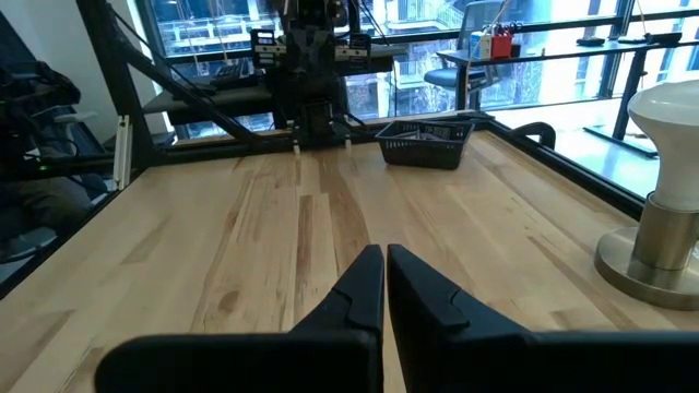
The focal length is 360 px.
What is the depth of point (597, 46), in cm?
253.8
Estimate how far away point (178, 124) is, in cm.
92.3
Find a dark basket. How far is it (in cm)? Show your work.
Location: (406, 152)
Endpoints: (379, 142), (464, 146)
Apparent size = √((464 - 379)² + (146 - 142)²) = 85 px
Physical size ≈ 14.4 cm
Distance from the camera = focal length × physical size / apparent size = 360 × 14.4 / 85 = 61.0 cm
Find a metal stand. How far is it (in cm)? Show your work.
Location: (647, 261)
Endpoints: (647, 200), (647, 301)
Apparent size = 301 - 200 = 101 px
Physical size ≈ 8.9 cm
Distance from the camera = focal length × physical size / apparent size = 360 × 8.9 / 101 = 31.7 cm
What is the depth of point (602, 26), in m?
3.361
